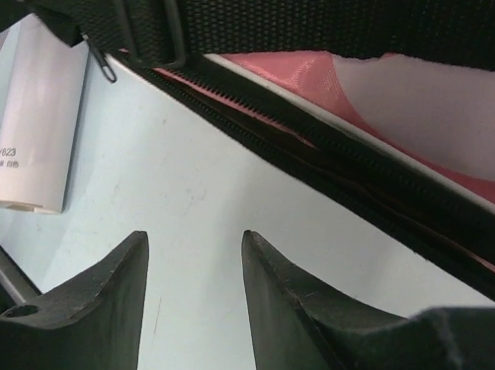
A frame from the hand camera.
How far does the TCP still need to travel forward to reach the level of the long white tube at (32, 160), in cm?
around 15.4 cm

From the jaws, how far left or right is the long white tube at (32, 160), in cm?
left 14.2 cm

